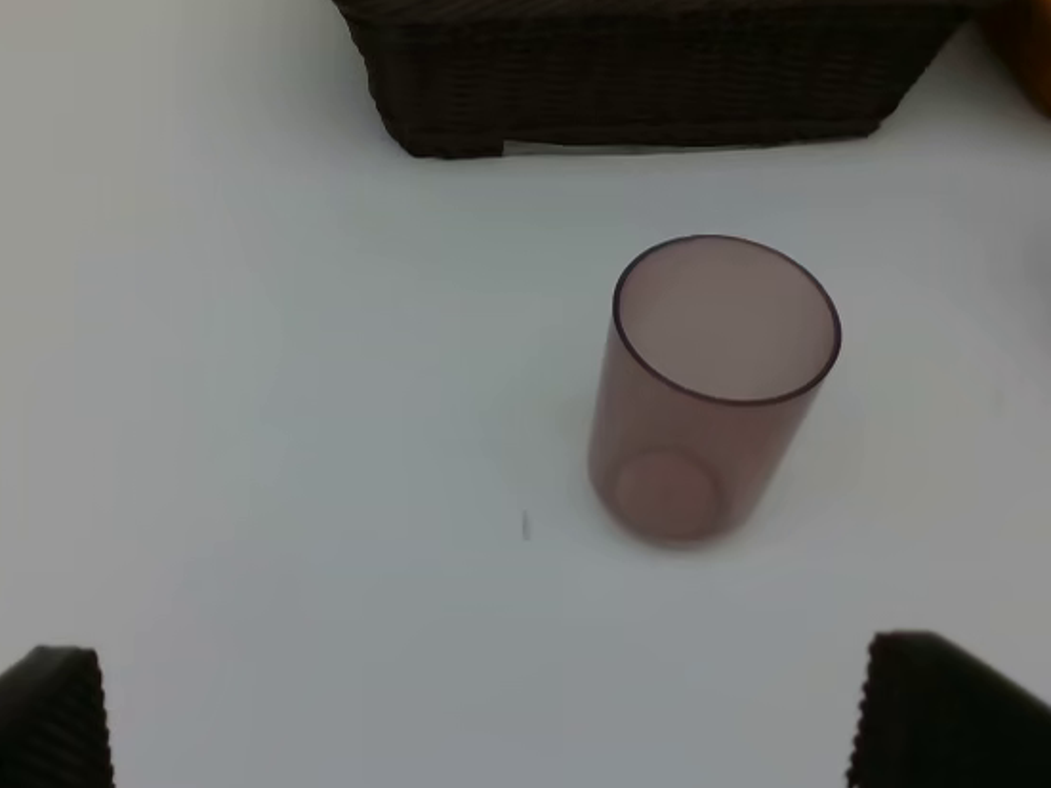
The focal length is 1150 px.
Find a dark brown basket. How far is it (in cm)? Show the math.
Position in the image: (632, 63)
Edge pixels: (355, 43), (943, 43)
Apparent size = 943 - 355 = 588 px
Physical size ~ 24.8 cm
Distance = focal length * physical size / apparent size = 1150 * 24.8 / 588 = 48.5 cm
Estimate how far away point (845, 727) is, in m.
0.371
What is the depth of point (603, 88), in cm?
50.1
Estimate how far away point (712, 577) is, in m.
0.404
